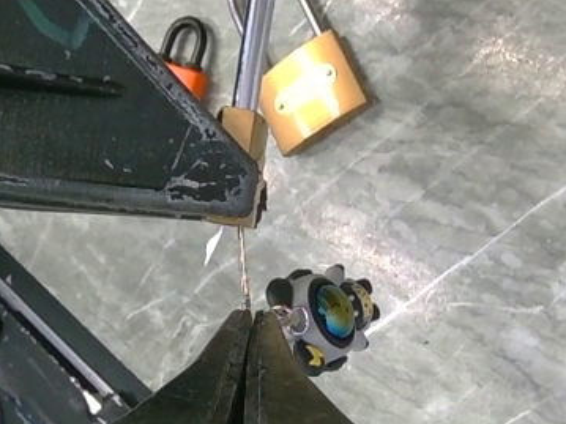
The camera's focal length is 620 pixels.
extra camera distance the surface at (305, 235) compared to the surface at (502, 51): 56 mm
camera range gap the surface at (22, 377) over the surface at (141, 252): 68 mm
depth to the surface at (123, 334): 429 mm
the surface at (5, 399) depth value: 495 mm
lens-to-surface at (240, 204) distance: 132 mm
